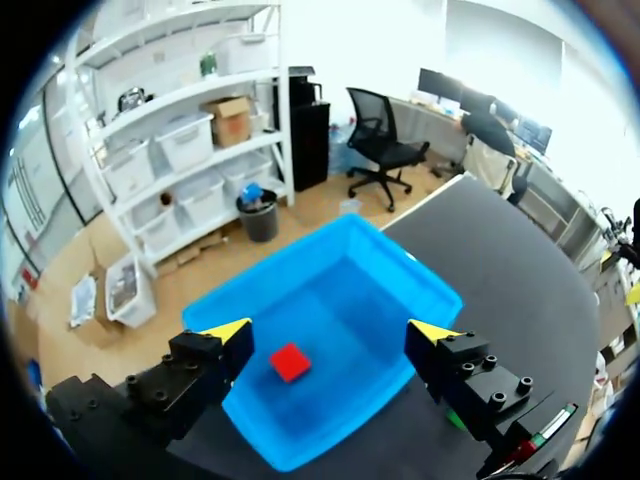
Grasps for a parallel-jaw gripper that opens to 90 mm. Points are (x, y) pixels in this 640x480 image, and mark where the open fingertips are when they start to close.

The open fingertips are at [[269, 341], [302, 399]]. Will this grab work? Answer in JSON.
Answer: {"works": true}

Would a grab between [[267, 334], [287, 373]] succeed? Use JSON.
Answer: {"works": false, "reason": "finger_hits_object"}

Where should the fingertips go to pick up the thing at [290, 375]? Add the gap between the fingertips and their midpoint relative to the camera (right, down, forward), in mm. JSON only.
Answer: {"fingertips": [[272, 379], [311, 351]], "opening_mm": 52, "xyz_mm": [-38, 126, 191]}

